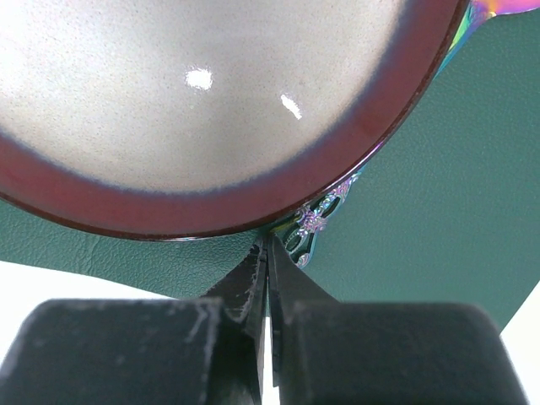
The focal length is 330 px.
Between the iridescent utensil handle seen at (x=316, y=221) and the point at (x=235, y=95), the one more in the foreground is the point at (x=235, y=95).
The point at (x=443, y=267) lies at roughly 16.8 centimetres from the camera.
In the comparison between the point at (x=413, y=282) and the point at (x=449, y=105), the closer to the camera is the point at (x=449, y=105).
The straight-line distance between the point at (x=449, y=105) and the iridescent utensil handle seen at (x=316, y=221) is 7.5 centimetres.
